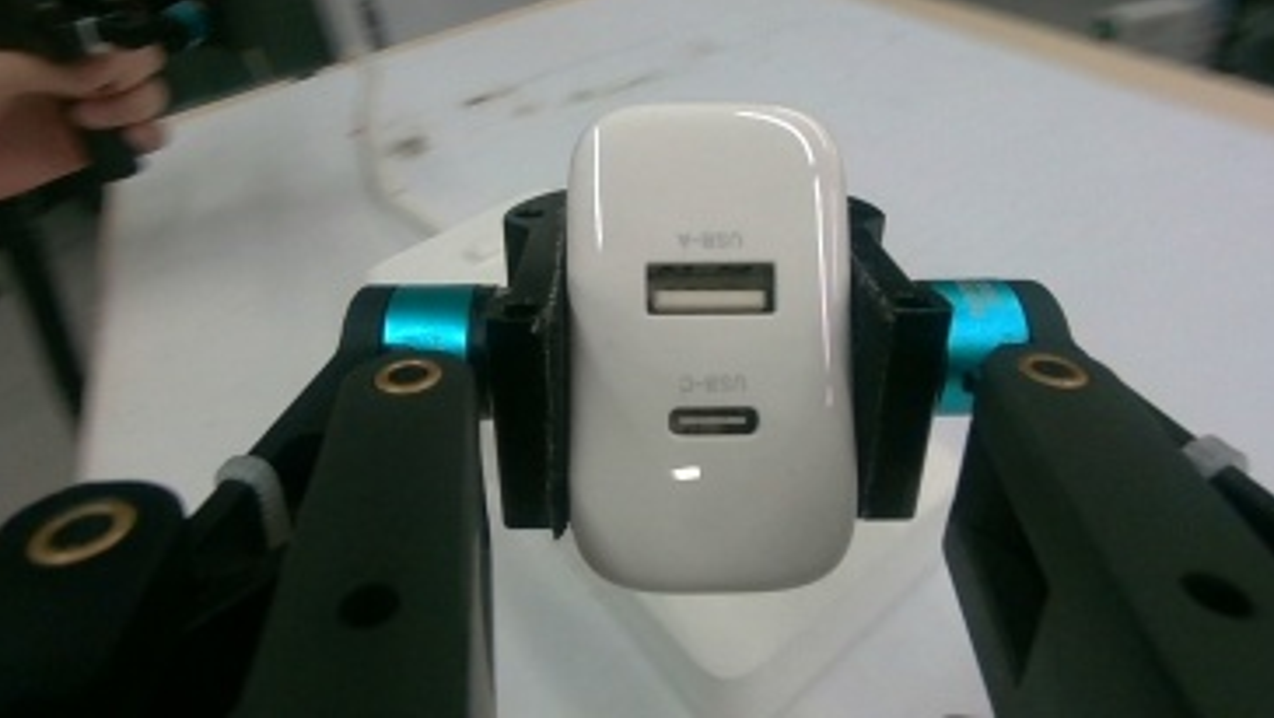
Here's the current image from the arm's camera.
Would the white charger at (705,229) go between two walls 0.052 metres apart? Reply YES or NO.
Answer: YES
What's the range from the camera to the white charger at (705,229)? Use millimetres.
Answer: 97 millimetres
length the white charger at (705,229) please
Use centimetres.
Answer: 6.2 centimetres
